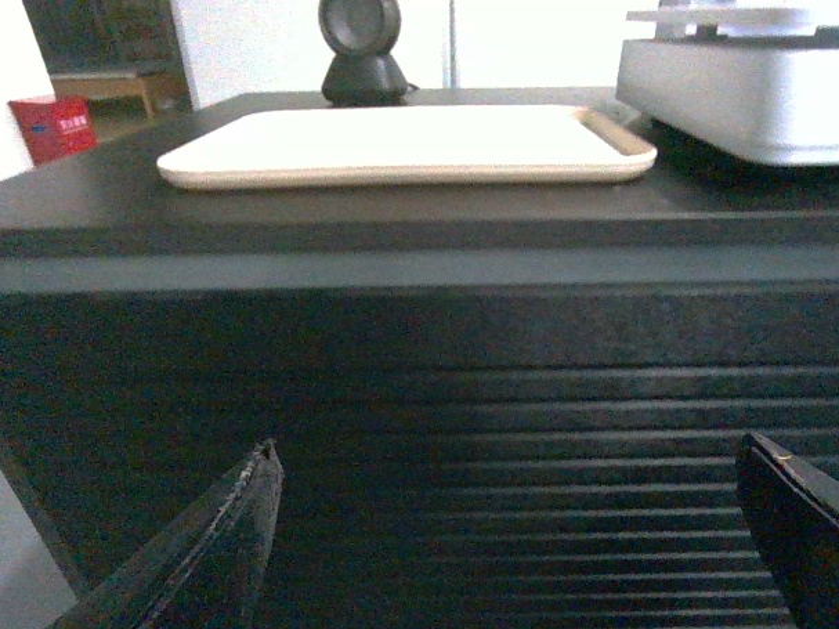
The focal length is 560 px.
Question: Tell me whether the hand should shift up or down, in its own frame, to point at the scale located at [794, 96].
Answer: Up.

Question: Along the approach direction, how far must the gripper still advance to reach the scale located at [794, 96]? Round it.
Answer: 22 cm.

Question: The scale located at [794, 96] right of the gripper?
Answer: Yes.

